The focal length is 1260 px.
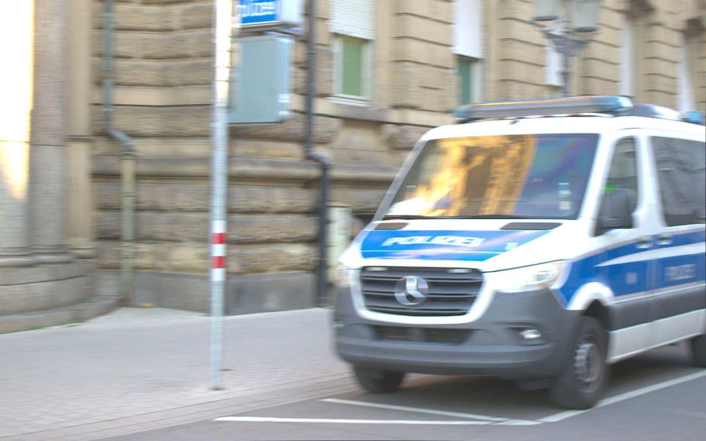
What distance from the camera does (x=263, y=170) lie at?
1607 cm

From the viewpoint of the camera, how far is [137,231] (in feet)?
54.0

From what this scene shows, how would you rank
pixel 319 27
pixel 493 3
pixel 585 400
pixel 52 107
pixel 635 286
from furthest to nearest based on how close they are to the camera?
pixel 493 3 > pixel 319 27 > pixel 52 107 > pixel 635 286 > pixel 585 400

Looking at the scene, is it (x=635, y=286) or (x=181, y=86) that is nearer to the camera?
(x=635, y=286)

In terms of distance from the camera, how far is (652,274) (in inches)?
400

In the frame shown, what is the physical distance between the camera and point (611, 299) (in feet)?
30.8

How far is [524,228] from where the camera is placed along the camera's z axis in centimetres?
938

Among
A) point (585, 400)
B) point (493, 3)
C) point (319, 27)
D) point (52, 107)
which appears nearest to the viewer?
point (585, 400)

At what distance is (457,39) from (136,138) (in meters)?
6.44

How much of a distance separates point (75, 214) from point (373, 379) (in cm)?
639

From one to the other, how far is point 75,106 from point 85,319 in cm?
257

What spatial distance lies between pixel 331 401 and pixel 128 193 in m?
7.26

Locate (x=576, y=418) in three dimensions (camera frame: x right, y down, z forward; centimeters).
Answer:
(165, 147, 922)

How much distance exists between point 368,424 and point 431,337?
0.77 m

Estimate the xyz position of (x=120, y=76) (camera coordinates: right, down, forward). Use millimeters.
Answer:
(-3012, -1808, 16458)

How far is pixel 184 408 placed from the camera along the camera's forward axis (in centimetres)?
951

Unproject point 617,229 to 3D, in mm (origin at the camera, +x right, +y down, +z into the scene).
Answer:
(2004, 103, 9481)

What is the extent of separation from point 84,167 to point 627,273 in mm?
8678

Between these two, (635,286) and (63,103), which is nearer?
(635,286)

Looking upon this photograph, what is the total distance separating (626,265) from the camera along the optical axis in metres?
9.72

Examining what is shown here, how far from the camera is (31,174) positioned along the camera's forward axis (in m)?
14.1

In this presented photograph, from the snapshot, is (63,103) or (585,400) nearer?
(585,400)

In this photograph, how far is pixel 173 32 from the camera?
1672 centimetres
